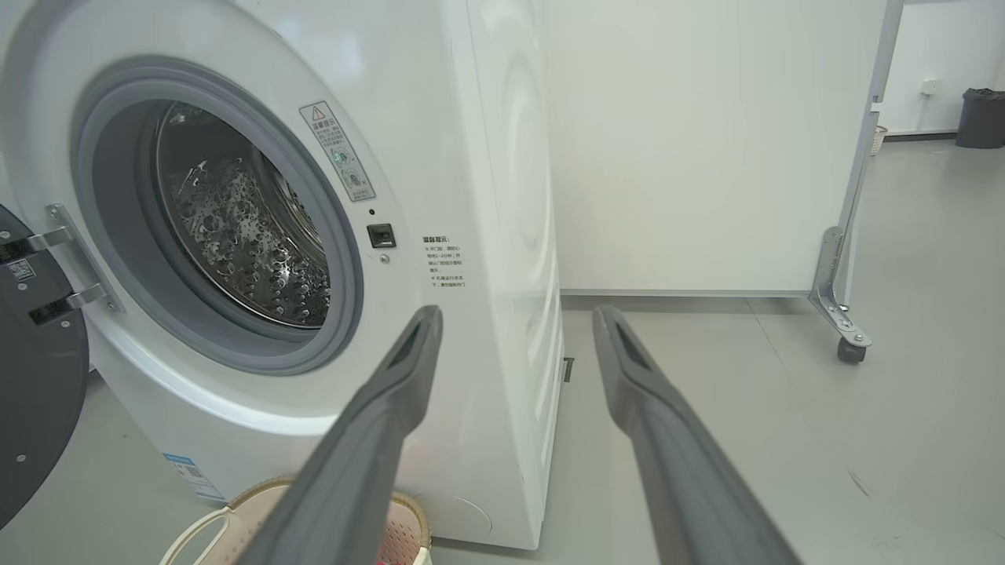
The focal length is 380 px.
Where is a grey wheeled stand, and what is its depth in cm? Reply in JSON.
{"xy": [853, 344], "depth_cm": 74.2}
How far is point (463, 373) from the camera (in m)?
0.373
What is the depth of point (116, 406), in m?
0.958
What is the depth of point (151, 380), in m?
0.491
